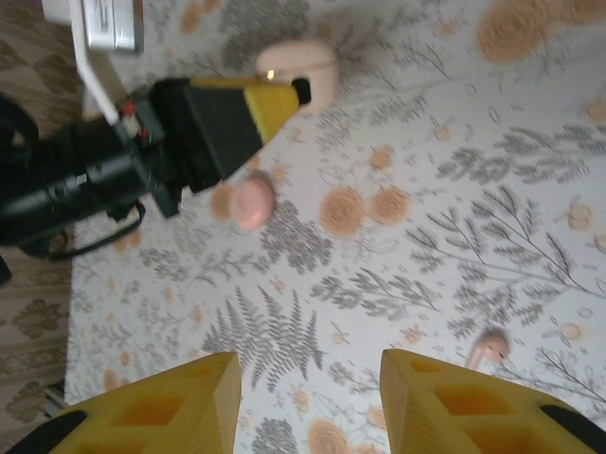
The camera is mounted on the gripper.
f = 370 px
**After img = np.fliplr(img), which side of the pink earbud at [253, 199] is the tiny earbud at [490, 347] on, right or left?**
left

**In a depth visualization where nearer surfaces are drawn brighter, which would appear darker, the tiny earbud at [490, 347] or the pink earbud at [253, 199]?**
the pink earbud

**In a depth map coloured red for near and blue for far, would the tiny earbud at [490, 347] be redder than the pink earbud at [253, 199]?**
yes

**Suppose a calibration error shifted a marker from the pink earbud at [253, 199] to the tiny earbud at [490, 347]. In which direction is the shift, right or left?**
right

